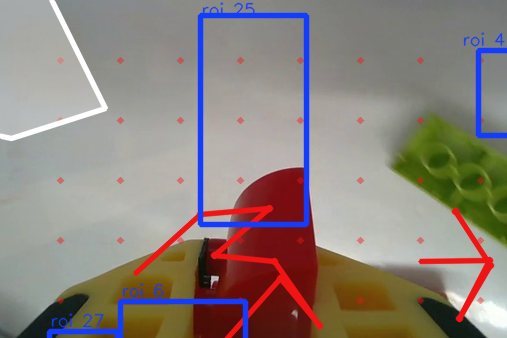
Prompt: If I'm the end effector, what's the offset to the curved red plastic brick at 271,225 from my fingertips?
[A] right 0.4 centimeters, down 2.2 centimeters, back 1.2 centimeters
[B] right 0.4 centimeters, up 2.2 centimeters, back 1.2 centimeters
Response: [B]

